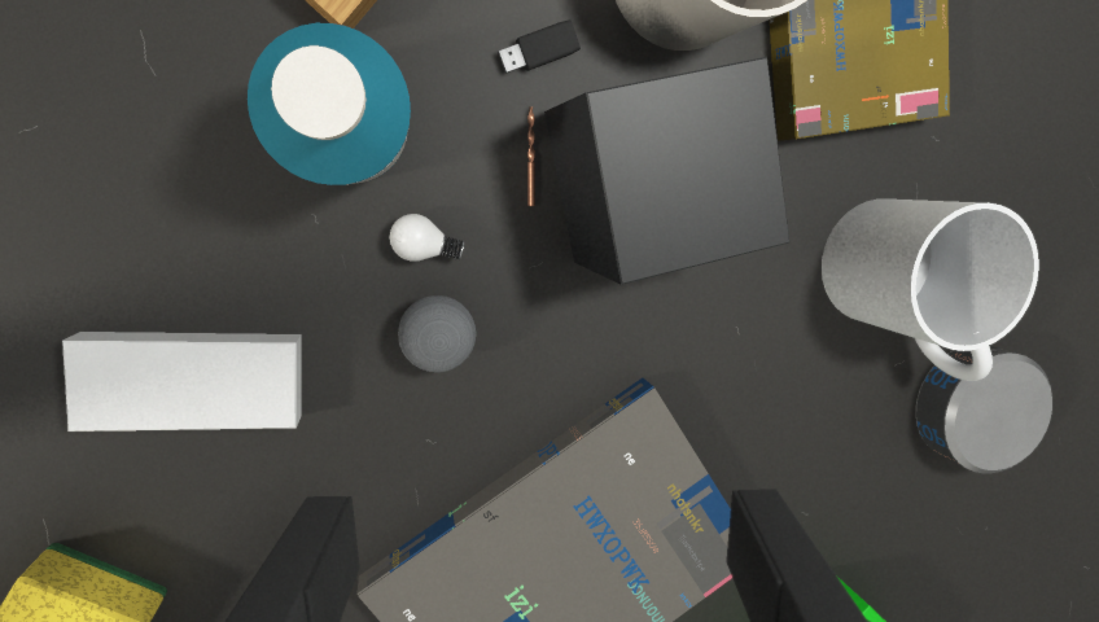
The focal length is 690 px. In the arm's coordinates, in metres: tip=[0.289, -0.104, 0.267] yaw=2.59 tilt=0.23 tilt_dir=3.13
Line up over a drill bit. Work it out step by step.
Drill bit: pixel (532, 160)
Where the gripper would land: (457, 321)
Offset right in the image ≈ 0.048 m
Offset up in the image ≈ 0.085 m
Image right, in the arm's axes = (cos(yaw), sin(yaw)) = (cos(2.59), sin(2.59)) = (-0.852, 0.524)
Image up, in the arm's axes = (-sin(yaw), cos(yaw)) = (-0.524, -0.852)
Move = offset right × image right + offset up × image up = 0.048 × (-0.852, 0.524) + 0.085 × (-0.524, -0.852) = (-0.085, -0.047) m
Goal = tip + move = (0.289, -0.104) + (-0.085, -0.047) = (0.204, -0.151) m
Length of the move = √((-0.085)² + (-0.047)²) = 0.097 m
Lined up to begin with (within 0.02 m)? 0.097 ≥ 0.02, so no
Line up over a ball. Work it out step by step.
Ball: pixel (437, 333)
Where the gripper would land: (457, 321)
Offset right in the image ≈ -0.011 m
Offset up in the image ≈ -0.005 m
Image right, in the arm's axes = (cos(yaw), sin(yaw)) = (cos(2.59), sin(2.59)) = (-0.852, 0.524)
Image up, in the arm's axes = (-sin(yaw), cos(yaw)) = (-0.524, -0.852)
Move = offset right × image right + offset up × image up = -0.011 × (-0.852, 0.524) + (-0.005) × (-0.524, -0.852) = (0.012, -0.002) m
Goal = tip + move = (0.289, -0.104) + (0.012, -0.002) = (0.301, -0.106) m
Length of the move = √(0.012² + (-0.002)²) = 0.012 m
Lined up to begin with (within 0.02 m)? 0.012 < 0.02, so yes
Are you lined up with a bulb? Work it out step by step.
Bulb: pixel (421, 240)
Where the gripper would land: (457, 321)
Offset right in the image ≈ -0.017 m
Offset up in the image ≈ 0.043 m
Image right, in the arm's axes = (cos(yaw), sin(yaw)) = (cos(2.59), sin(2.59)) = (-0.852, 0.524)
Image up, in the arm's axes = (-sin(yaw), cos(yaw)) = (-0.524, -0.852)
Move = offset right × image right + offset up × image up = -0.017 × (-0.852, 0.524) + 0.043 × (-0.524, -0.852) = (-0.008, -0.046) m
Goal = tip + move = (0.289, -0.104) + (-0.008, -0.046) = (0.281, -0.150) m
Length of the move = √((-0.008)² + (-0.046)²) = 0.047 m
Lined up (within 0.02 m)? 0.047 ≥ 0.02, so no
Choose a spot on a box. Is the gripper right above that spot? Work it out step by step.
Box: pixel (670, 171)
Where the gripper would land: (457, 321)
Offset right in the image ≈ 0.097 m
Offset up in the image ≈ 0.077 m
Image right, in the arm's axes = (cos(yaw), sin(yaw)) = (cos(2.59), sin(2.59)) = (-0.852, 0.524)
Image up, in the arm's axes = (-sin(yaw), cos(yaw)) = (-0.524, -0.852)
Move = offset right × image right + offset up × image up = 0.097 × (-0.852, 0.524) + 0.077 × (-0.524, -0.852) = (-0.123, -0.015) m
Goal = tip + move = (0.289, -0.104) + (-0.123, -0.015) = (0.166, -0.119) m
Length of the move = √((-0.123)² + (-0.015)²) = 0.124 m
Lined up (within 0.02 m)? 0.124 ≥ 0.02, so no
